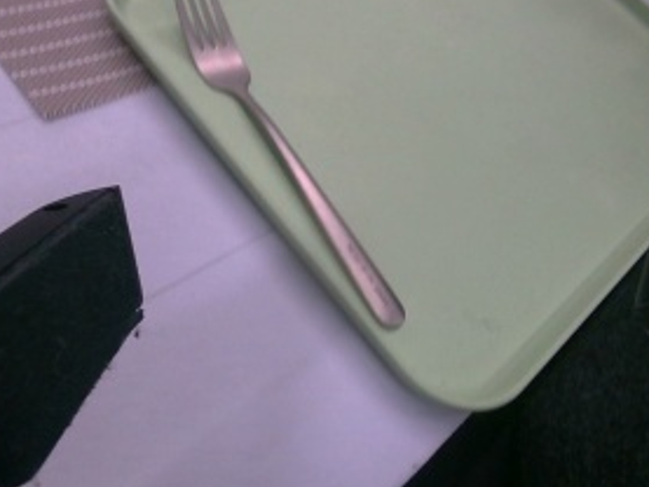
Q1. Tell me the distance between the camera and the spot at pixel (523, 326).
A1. about 21.8 centimetres

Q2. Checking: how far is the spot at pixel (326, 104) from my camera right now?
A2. about 25.5 centimetres

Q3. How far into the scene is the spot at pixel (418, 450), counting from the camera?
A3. about 18.1 centimetres

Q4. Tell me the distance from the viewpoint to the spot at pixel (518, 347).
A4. about 21.1 centimetres

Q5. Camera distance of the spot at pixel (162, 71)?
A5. about 22.9 centimetres

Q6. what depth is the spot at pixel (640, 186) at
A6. about 29.0 centimetres

